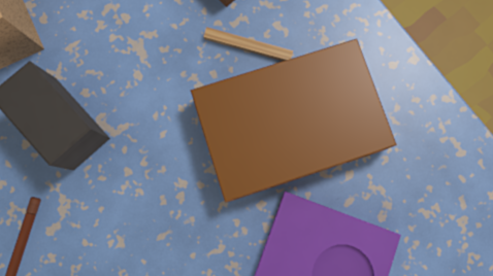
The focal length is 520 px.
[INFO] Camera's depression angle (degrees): 83
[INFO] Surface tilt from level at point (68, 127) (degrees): 0
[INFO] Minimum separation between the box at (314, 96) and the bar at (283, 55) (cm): 0.5
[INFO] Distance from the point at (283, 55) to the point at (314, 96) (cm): 5.3
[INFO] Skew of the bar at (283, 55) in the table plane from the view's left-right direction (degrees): 16
